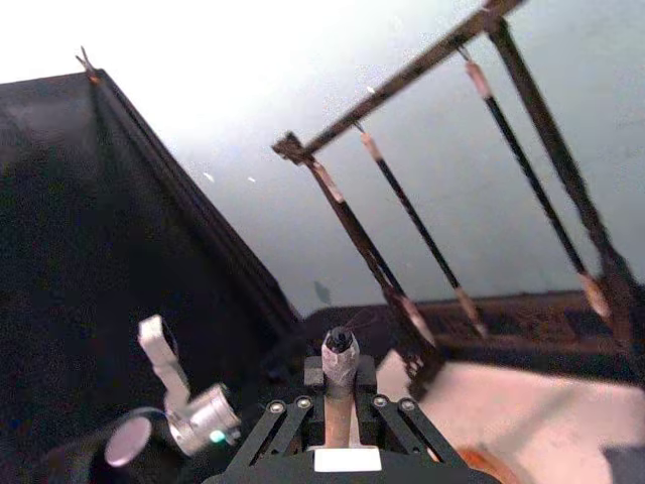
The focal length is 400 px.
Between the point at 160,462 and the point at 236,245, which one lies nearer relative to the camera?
the point at 160,462

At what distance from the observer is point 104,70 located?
1.073 metres

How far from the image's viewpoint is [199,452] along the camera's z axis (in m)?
0.489

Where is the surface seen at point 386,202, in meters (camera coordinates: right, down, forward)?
(0.110, -0.067, 0.662)

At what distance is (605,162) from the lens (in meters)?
0.409

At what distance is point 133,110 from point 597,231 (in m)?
1.127

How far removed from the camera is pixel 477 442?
40.1 cm

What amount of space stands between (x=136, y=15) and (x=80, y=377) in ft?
2.607

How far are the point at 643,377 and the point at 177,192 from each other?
1.046m

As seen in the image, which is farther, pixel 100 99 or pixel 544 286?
pixel 100 99

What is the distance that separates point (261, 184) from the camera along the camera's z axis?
2.939 ft

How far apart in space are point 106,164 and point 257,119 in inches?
19.67

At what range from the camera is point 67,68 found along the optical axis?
1.020 metres

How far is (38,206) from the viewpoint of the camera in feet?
2.998

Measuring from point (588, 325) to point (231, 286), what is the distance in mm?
912

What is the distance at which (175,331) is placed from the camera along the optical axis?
1010mm

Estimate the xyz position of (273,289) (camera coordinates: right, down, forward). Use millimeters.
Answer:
(-136, 139, 1165)

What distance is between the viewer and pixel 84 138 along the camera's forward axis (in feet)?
3.286

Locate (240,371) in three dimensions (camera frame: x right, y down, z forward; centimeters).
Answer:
(-21.6, 35.0, 107.3)

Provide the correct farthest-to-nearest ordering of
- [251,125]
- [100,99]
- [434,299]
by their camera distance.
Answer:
[100,99] → [251,125] → [434,299]

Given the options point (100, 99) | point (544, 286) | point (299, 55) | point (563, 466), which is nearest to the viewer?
point (563, 466)

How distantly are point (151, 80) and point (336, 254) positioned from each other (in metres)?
0.613

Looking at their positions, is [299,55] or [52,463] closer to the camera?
[52,463]
